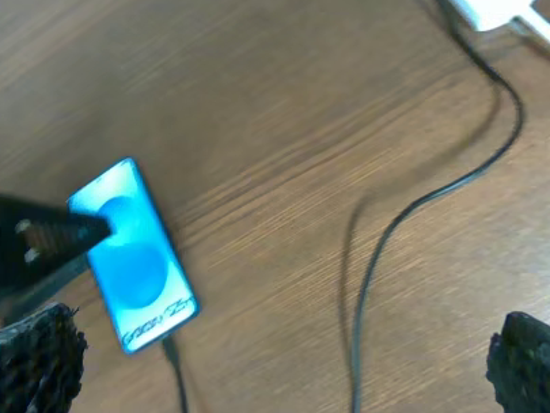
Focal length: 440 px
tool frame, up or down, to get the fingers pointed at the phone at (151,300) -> down
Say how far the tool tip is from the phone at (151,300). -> 0.300 m
